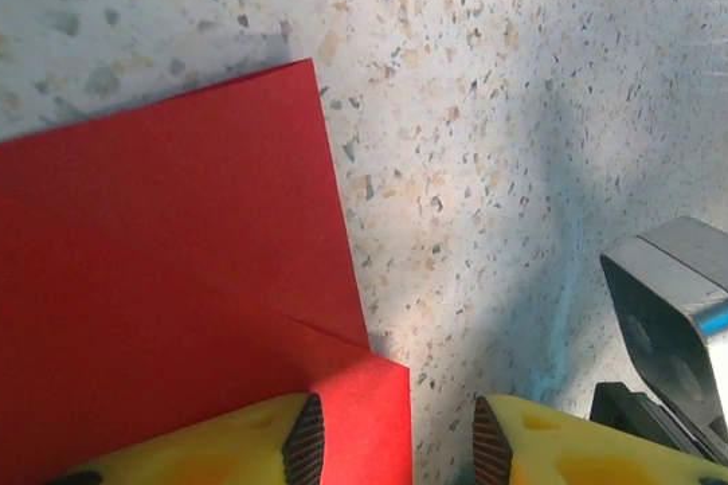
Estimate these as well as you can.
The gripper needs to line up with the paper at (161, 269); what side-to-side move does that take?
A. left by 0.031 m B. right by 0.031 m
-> A.
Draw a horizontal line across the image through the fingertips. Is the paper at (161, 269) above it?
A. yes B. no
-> A.
